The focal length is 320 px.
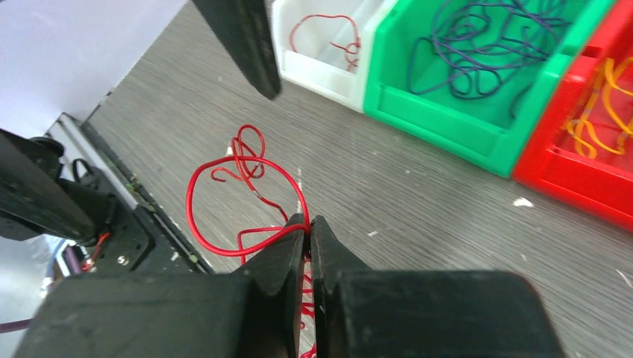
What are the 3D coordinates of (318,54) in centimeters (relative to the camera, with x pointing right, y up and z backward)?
(0.6, 14.3, -35.6)

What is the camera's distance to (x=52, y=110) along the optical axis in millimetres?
571

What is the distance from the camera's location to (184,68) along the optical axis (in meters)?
0.473

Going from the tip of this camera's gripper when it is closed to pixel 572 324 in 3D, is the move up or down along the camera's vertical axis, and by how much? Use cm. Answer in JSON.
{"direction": "down", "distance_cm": 6.4}

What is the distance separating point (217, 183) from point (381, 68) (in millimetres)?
207

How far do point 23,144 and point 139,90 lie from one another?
23.1 centimetres

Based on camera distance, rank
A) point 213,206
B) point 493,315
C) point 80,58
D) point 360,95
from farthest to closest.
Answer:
point 80,58, point 213,206, point 360,95, point 493,315

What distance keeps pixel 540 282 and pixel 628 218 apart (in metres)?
0.059

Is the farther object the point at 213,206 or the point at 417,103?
the point at 213,206

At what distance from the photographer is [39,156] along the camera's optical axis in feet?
1.021

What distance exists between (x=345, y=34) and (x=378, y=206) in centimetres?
20.6

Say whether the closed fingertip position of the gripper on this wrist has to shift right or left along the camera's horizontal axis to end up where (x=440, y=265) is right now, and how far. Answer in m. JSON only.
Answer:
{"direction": "right", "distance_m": 0.093}

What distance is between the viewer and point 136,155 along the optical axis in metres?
0.437

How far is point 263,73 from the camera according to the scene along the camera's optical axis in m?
0.128

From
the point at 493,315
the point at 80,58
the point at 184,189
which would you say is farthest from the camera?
the point at 80,58

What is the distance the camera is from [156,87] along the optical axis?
0.486 meters

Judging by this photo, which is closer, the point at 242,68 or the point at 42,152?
the point at 242,68

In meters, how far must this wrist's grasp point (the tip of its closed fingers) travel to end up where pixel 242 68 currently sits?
0.073

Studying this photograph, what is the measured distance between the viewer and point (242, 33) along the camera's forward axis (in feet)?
0.386

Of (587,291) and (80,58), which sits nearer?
(587,291)

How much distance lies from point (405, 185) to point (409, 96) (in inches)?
2.74

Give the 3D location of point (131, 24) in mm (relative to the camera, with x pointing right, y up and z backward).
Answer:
(-337, 295, -592)

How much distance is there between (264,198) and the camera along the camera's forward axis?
1.028ft

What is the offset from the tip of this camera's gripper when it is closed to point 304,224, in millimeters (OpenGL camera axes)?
(0, 2, 23)

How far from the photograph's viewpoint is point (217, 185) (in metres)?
0.350

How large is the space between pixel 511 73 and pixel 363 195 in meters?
0.152

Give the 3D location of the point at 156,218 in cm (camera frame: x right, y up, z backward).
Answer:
(-18.1, -4.1, -37.4)
